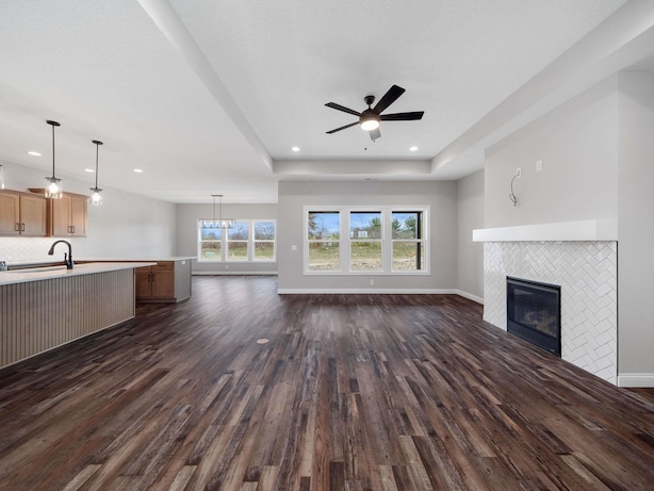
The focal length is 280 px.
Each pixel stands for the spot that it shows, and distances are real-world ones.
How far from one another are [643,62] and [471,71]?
1305 mm

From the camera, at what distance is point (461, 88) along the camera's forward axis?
3.18 m

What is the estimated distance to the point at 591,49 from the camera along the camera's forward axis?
90.8 inches

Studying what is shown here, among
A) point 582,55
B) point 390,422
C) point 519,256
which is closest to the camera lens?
point 390,422

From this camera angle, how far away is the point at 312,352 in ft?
10.3

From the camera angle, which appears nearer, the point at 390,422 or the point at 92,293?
the point at 390,422

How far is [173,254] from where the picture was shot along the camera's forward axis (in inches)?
422

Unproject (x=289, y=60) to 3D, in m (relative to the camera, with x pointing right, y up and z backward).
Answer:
(-0.37, 1.79, -2.65)

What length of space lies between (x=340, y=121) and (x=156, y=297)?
5070mm

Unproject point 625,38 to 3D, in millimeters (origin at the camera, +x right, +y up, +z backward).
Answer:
(2261, 1564, -2053)

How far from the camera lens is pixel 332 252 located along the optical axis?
6.88m

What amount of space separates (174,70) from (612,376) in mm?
4681

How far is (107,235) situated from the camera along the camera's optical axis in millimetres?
7431

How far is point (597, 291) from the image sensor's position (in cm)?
261

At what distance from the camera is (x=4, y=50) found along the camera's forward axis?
2.10m

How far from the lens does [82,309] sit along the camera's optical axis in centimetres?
370

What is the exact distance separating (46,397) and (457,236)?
7009mm

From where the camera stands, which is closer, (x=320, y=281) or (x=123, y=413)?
(x=123, y=413)

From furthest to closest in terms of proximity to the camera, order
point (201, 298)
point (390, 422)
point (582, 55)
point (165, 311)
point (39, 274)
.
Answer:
point (201, 298) → point (165, 311) → point (39, 274) → point (582, 55) → point (390, 422)

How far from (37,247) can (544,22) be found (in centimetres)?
879

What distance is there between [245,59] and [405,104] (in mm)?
2022

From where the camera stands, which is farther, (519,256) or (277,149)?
(277,149)

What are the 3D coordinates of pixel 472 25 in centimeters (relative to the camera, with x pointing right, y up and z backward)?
(118, 180, -222)
